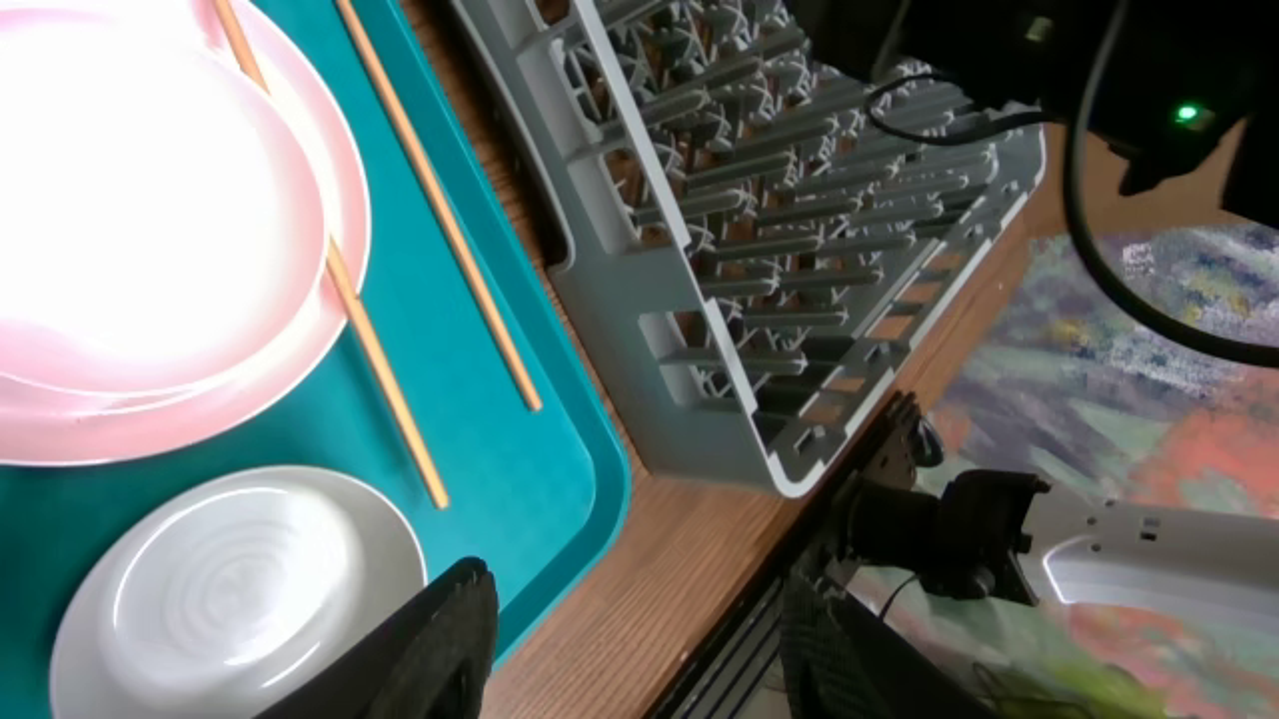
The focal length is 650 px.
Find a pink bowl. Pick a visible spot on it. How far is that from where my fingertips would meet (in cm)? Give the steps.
Where the fingertips would meet: at (635, 590), depth ≈ 9.5 cm
Pink bowl: at (162, 218), depth ≈ 24.4 cm
Forward = object depth − fingertip depth = 24.4 − 9.5 = 14.9 cm
Right of the fingertips ≈ -18.1 cm
Down from the fingertips ≈ -8.8 cm
Straight-line distance = √(forward² + right² + down²) = √(14.9² + (-18.1)² + (-8.8)²) = 25.0 cm
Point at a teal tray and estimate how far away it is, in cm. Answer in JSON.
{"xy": [534, 468], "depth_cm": 36.3}
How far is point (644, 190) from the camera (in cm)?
30.6
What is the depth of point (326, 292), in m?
0.27
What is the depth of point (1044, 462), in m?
0.97
